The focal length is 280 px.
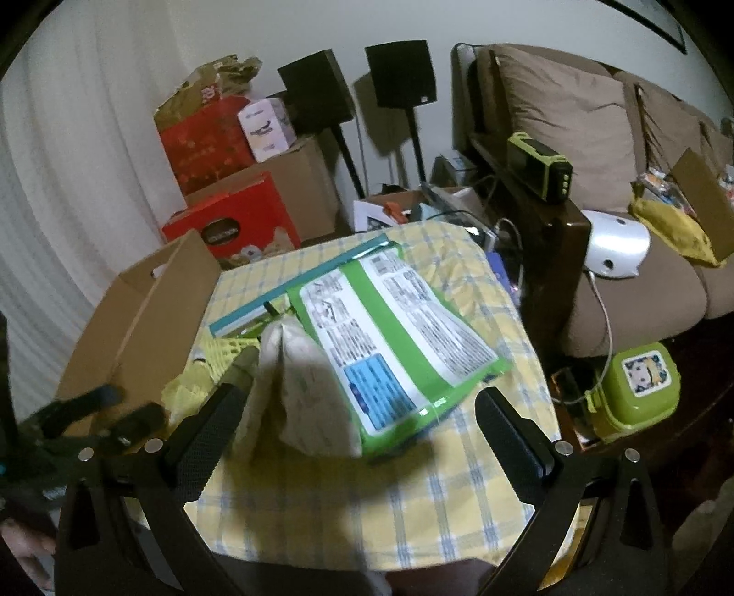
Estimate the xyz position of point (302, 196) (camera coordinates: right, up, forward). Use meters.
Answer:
(-0.151, 0.277, 0.683)

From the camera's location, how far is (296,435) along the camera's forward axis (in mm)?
161

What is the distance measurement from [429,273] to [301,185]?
49.7 cm

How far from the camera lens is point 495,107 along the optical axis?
63.9 cm

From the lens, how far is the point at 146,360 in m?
0.24

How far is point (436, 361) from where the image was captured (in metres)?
0.22

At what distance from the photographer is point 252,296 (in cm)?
36.7

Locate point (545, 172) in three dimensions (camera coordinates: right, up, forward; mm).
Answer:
(302, 215, 353)

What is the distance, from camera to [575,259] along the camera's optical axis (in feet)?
1.19

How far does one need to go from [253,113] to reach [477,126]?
72.0 cm

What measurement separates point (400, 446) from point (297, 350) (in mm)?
106

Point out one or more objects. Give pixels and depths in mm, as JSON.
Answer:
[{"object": "green package", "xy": [399, 330], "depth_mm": 246}]

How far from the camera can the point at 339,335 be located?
251mm

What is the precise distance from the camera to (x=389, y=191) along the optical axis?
3.094ft

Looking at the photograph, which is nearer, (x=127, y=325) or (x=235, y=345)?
(x=235, y=345)

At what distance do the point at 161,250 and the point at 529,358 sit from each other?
1.724 feet

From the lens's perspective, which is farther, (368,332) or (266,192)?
(266,192)

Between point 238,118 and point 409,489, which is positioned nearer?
point 409,489
